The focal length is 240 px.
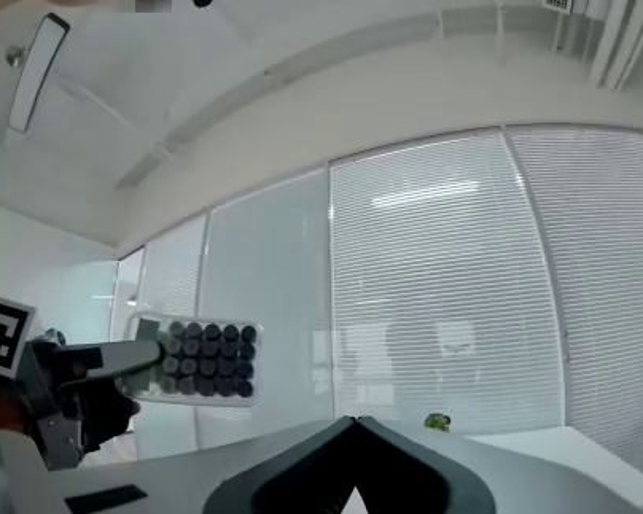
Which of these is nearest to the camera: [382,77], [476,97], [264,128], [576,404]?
[576,404]

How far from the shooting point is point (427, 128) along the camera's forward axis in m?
1.21

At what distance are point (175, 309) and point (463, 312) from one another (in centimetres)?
189.8

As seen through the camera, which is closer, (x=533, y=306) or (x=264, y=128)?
(x=533, y=306)

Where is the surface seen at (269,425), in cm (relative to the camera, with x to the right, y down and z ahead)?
(-31.0, 88.2, 110.2)

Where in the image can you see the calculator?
(201,360)

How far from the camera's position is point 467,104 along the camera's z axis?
114.8cm

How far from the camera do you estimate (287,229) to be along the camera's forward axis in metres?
1.42

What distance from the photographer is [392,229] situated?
1136mm

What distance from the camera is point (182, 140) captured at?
96.49 inches

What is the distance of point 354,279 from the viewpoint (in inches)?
45.12

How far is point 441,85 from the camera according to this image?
1.26 m

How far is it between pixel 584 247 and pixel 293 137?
180.9 centimetres

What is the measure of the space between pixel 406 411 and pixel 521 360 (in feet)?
1.76

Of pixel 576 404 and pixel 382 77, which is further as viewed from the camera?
pixel 382 77

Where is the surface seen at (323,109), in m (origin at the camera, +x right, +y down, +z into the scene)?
(-0.012, -1.047, 1.618)

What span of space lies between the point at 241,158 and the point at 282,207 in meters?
0.70

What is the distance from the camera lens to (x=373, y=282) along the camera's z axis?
3.600 feet
